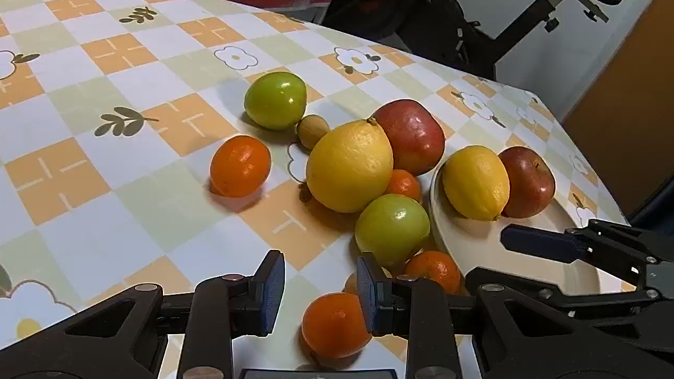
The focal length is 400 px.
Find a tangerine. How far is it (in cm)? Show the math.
Pixel: (240, 166)
Endpoints: (215, 190), (262, 143)
Apparent span = √((262 − 215)² + (190 − 143)²) = 66 px
True span ≈ 4.2 cm
Depth = focal length × true span ÷ apparent span = 400 × 4.2 ÷ 66 = 25.5 cm
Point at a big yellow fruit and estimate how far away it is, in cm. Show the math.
Pixel: (352, 162)
Endpoints: (312, 195), (387, 138)
Apparent span = √((387 − 312)² + (195 − 138)²) = 94 px
True span ≈ 6.1 cm
Depth = focal length × true span ÷ apparent span = 400 × 6.1 ÷ 94 = 26.0 cm
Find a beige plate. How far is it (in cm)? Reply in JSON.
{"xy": [472, 243], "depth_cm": 29.6}
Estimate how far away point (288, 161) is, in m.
0.294
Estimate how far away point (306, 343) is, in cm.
20.0
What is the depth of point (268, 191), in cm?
26.6
